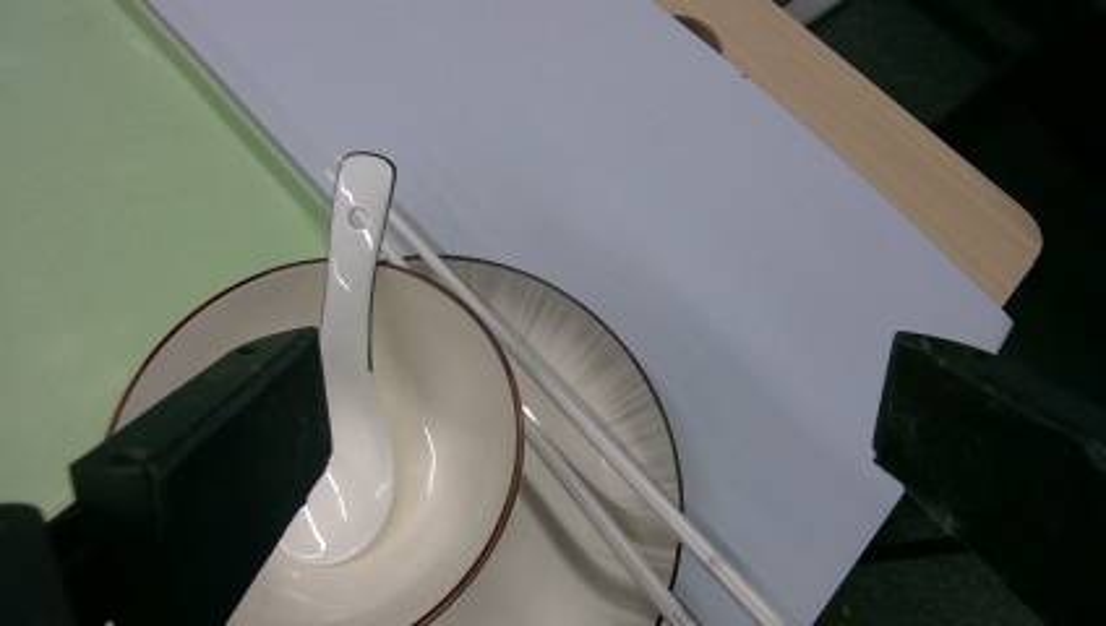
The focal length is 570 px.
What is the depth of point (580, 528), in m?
0.221
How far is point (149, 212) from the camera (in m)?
0.249
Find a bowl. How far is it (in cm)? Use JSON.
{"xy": [447, 384], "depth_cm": 20.5}
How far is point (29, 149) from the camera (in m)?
0.252
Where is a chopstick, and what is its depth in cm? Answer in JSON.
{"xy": [582, 416], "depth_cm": 22.3}
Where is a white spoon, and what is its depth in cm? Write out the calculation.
Location: (340, 520)
Opposite edges: (331, 563), (390, 163)
Span in pixels = √((390 − 331)² + (563 − 163)²) = 404 px
Actual span ≈ 13.5 cm
Distance from the camera = focal length × actual span ÷ span in pixels = 570 × 13.5 ÷ 404 = 19.0 cm
